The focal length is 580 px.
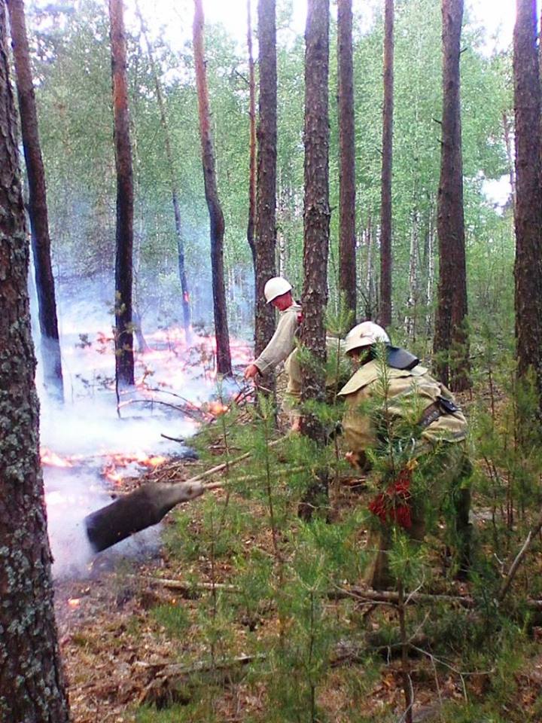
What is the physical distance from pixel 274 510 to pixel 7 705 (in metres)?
2.01

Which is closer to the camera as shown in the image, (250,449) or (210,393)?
(250,449)

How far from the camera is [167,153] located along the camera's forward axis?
21.8 meters

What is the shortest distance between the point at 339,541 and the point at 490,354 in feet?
10.4

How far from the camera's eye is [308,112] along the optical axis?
514 centimetres

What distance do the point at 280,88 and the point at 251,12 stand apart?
8952 mm

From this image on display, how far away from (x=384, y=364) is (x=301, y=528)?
79cm

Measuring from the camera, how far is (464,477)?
3.46 m

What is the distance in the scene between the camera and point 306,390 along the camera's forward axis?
197 inches

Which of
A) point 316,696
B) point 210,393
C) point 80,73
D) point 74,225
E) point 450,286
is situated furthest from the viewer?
point 74,225

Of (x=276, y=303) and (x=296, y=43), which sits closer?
(x=276, y=303)

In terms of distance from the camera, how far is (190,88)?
25531 millimetres

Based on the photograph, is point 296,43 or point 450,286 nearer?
point 450,286

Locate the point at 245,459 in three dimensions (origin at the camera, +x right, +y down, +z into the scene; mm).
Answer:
(-211, 800, 4688)

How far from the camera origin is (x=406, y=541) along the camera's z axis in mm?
2275

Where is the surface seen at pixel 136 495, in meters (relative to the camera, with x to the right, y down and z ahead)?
(-1.12, 1.12, 4.78)

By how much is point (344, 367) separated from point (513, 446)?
140 cm

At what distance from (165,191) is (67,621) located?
22.5 m

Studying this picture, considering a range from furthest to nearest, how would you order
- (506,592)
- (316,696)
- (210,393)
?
(210,393) → (506,592) → (316,696)

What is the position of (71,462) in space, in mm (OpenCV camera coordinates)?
(-2402, 1208, 6918)

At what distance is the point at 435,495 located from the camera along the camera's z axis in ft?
9.95

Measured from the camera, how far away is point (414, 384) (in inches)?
101

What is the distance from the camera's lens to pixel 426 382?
3.76 m
